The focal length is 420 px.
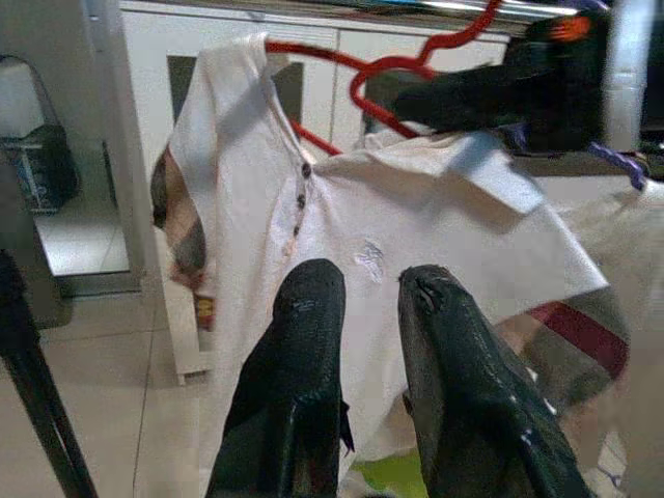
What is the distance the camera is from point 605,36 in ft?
0.527

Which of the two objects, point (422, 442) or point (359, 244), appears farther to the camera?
point (359, 244)

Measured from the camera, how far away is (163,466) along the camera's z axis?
888 mm

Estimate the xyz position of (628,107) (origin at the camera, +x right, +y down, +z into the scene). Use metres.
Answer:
(0.113, -0.055, 0.159)

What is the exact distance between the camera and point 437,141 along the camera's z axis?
23.5 cm

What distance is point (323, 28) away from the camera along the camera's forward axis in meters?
0.735

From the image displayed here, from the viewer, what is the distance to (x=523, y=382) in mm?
61

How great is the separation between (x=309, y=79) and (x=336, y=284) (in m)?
0.758

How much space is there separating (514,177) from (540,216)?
0.089 ft

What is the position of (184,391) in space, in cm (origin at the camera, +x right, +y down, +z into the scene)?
(-36.5, 34.9, 104.0)

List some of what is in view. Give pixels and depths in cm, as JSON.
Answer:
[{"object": "shirt", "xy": [415, 238], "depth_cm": 28.0}]

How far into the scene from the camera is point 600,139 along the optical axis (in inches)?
6.95

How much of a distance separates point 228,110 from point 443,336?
0.312 m

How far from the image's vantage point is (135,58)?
26.87 inches

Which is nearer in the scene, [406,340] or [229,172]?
[406,340]

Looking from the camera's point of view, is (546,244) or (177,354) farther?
(177,354)

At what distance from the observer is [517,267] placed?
0.245 meters

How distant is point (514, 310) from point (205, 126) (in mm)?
284
